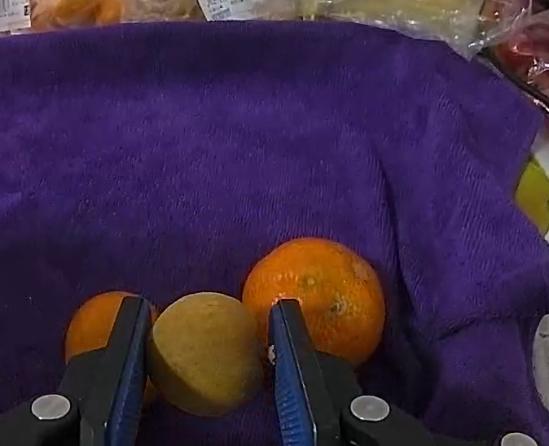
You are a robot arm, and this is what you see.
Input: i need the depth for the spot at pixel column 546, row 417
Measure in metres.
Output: 0.111
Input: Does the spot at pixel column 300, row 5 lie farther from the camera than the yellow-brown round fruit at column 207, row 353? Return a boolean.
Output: true
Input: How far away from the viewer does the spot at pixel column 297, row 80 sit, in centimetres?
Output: 23.8
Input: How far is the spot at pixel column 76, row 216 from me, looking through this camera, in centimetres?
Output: 19.5
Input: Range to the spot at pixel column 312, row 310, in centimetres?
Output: 13.3
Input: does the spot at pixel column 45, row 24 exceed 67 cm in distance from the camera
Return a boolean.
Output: false
